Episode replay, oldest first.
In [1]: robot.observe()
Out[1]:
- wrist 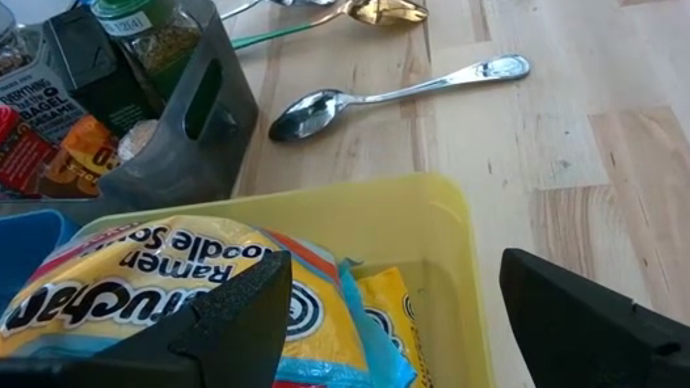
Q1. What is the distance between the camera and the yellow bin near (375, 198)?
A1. Approx. 183mm.

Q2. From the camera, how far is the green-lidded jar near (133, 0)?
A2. Approx. 225mm.

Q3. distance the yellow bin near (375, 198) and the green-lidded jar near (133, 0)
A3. Approx. 168mm.

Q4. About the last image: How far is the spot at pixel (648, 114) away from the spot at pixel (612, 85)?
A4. Approx. 28mm.

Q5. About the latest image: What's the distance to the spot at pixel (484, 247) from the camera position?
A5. Approx. 217mm.

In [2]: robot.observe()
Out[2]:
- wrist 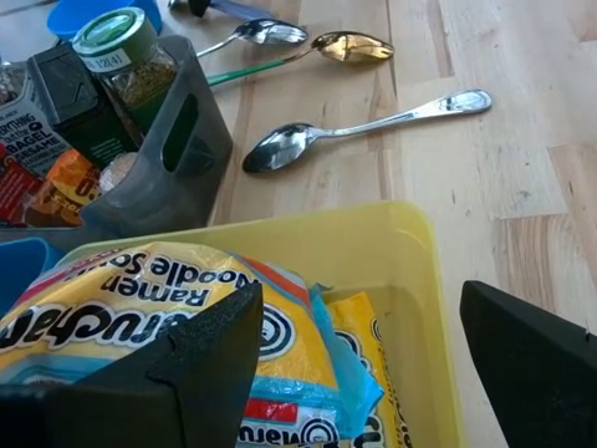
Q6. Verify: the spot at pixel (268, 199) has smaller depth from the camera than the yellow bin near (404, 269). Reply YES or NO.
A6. NO.

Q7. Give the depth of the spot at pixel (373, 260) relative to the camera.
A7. Approx. 201mm.

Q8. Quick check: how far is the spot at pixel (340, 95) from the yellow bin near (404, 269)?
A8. Approx. 171mm.

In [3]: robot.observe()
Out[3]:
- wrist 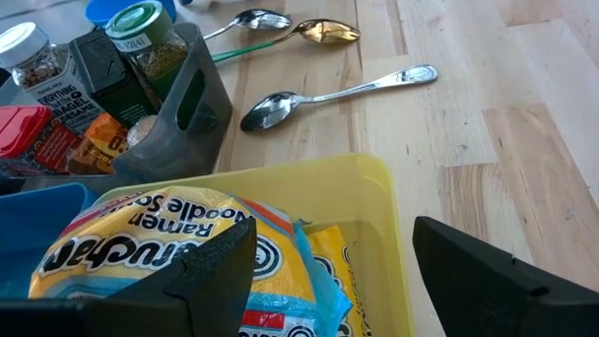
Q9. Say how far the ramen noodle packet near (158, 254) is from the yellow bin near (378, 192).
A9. Approx. 118mm.

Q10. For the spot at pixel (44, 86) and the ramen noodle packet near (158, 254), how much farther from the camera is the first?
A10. Approx. 157mm.

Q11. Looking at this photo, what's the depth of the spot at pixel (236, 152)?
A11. Approx. 287mm.

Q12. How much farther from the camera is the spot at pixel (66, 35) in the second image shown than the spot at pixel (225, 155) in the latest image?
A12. 148mm.

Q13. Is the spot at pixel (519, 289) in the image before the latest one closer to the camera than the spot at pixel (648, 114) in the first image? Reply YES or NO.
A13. YES.

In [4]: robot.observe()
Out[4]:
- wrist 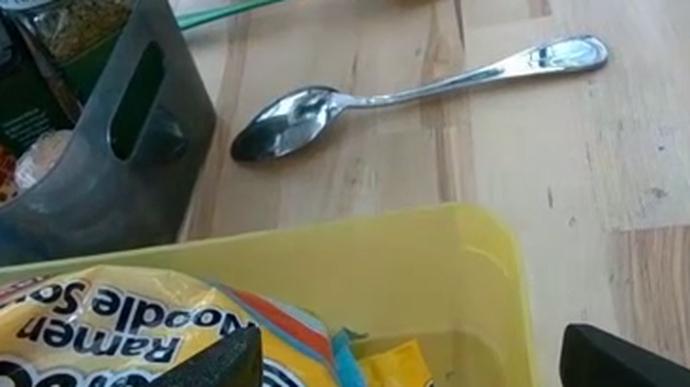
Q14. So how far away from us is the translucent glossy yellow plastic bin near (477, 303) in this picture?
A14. Approx. 200mm.

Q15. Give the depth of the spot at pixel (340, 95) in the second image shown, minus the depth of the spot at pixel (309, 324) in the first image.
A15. 190mm.

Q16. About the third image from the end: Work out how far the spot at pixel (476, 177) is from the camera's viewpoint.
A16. Approx. 241mm.

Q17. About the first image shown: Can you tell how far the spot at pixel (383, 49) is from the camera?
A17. Approx. 323mm.

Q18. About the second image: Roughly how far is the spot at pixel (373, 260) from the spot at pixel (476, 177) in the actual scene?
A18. Approx. 94mm.

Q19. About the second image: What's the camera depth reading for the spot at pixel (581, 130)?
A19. Approx. 236mm.

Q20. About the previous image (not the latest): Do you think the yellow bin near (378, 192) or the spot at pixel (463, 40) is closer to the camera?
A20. The yellow bin near (378, 192).

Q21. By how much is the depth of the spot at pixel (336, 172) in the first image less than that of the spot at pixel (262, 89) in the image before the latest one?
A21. 56mm.

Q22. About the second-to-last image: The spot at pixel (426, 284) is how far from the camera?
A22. Approx. 95mm.

